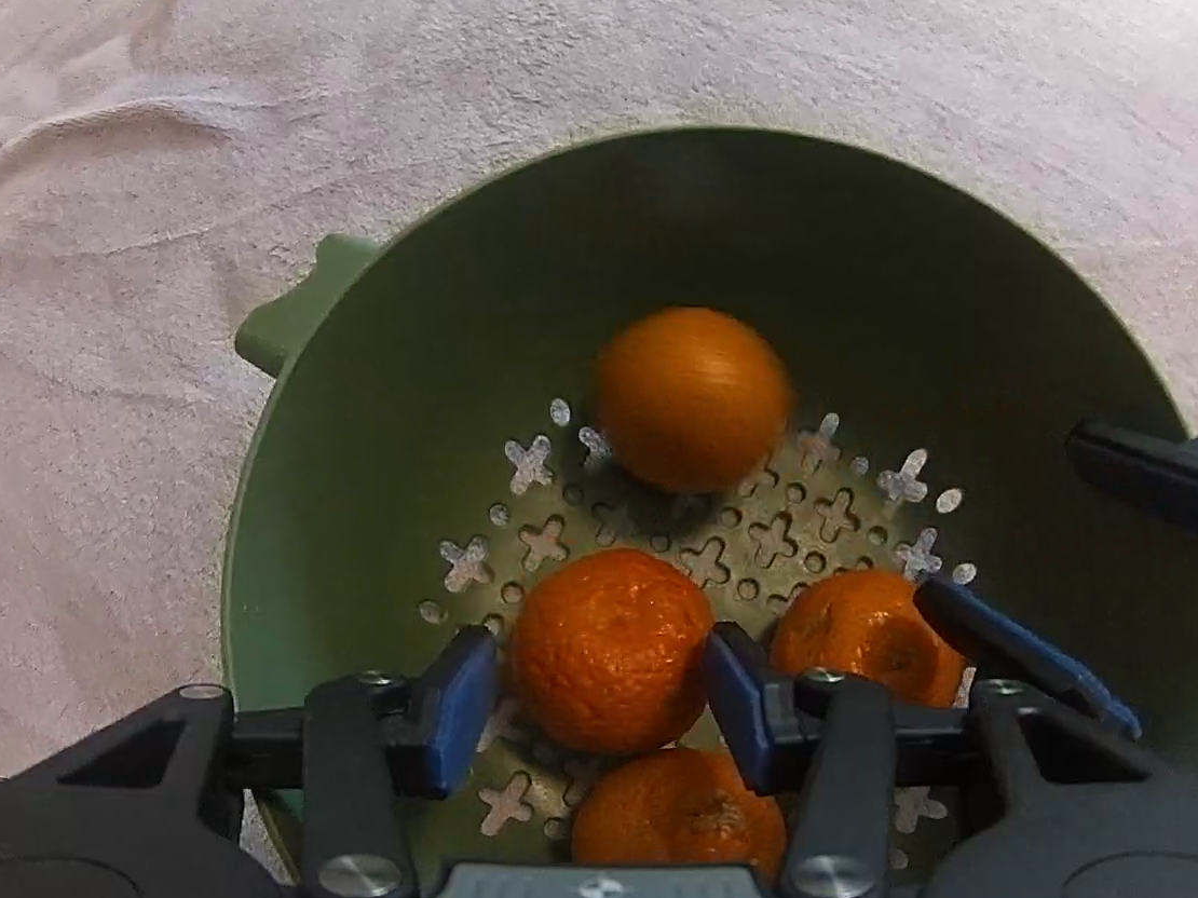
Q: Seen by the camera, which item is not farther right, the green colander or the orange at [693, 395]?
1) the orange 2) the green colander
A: 2
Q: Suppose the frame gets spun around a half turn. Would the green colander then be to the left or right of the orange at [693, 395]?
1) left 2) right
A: 2
